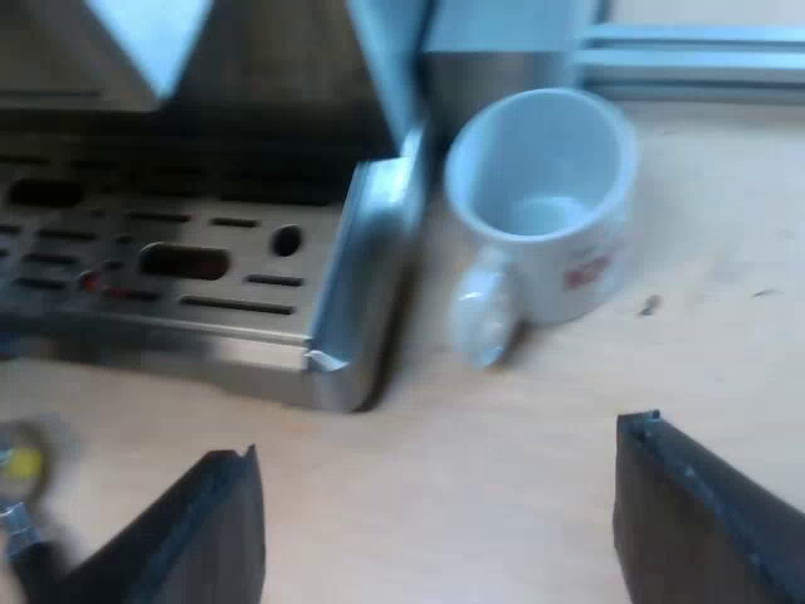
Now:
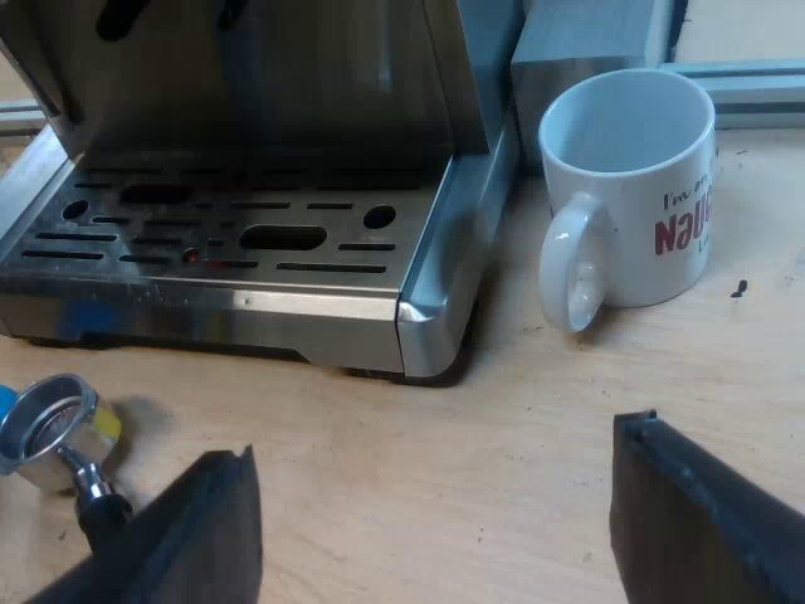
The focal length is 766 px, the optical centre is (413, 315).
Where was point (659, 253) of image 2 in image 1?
[568, 289]
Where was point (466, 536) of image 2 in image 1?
[386, 575]
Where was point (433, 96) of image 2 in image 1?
[334, 106]
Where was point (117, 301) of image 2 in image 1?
[18, 331]
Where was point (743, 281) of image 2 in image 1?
[655, 296]
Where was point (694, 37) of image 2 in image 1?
out of view
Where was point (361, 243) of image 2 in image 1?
[269, 275]
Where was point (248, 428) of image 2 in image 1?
[171, 454]
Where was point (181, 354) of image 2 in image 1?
[96, 365]
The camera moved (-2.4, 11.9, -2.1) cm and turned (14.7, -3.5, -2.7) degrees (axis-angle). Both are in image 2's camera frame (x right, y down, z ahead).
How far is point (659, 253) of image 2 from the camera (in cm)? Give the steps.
In image 1: (568, 289)
Lens distortion: small
Without the rotation = (568, 289) rotated by (-14.7, 3.5, 2.7) degrees = (619, 498)
Shift in y = 498 - 253 = 245 px
Pixels from centre = 498 - 315 = 183 px
Depth = (focal length × move down - pixels from centre × move ahead) / shift = (766 × 11.9 - 183 × (-2.1)) / 245 = (9115.4 - (-384.3)) / 245 = 9499.7 / 245 = 38.8 cm
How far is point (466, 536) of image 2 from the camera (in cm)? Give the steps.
In image 1: (386, 575)
Lens distortion: small
Without the rotation = (386, 575) rotated by (-14.7, 3.5, 2.7) degrees = (414, 820)
Shift in y = 820 - 536 = 284 px
Pixels from centre = 820 - 315 = 505 px
Depth = (focal length × move down - pixels from centre × move ahead) / shift = (766 × 11.9 - 505 × (-2.1)) / 284 = (9115.4 - (-1060.5)) / 284 = 10175.9 / 284 = 35.8 cm
